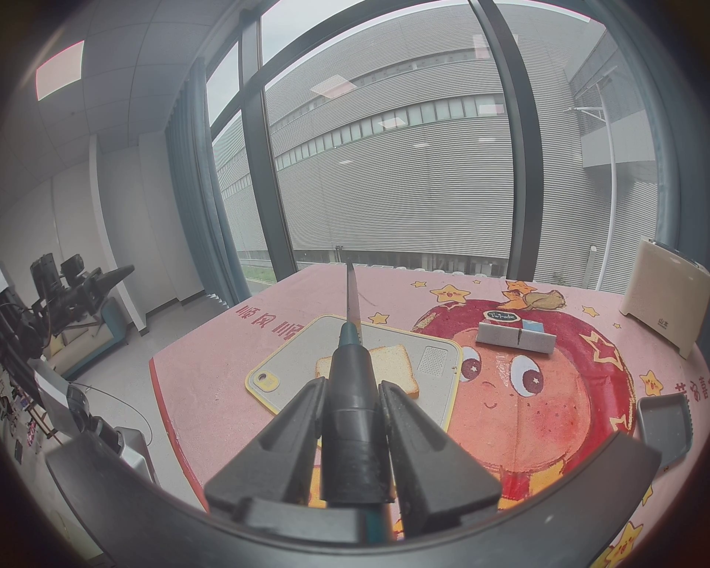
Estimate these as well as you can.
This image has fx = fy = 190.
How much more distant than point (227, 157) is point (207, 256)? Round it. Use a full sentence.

From the camera, point (207, 256) is more distant than point (227, 157) by 12 inches.

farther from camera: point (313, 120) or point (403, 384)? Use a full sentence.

Measured from the camera, the farther of point (313, 120) and point (403, 384) is point (313, 120).

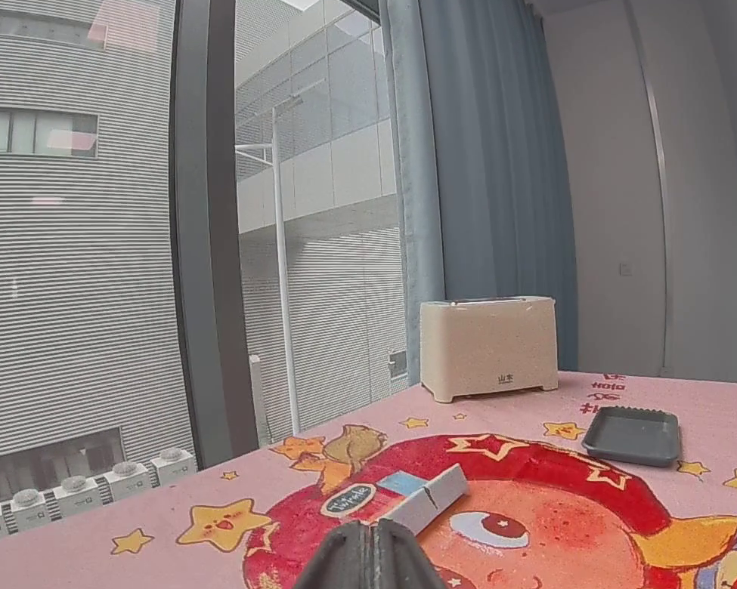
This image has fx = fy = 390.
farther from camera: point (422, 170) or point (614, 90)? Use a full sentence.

Measured from the camera, the farther of point (422, 170) and point (614, 90) is point (614, 90).

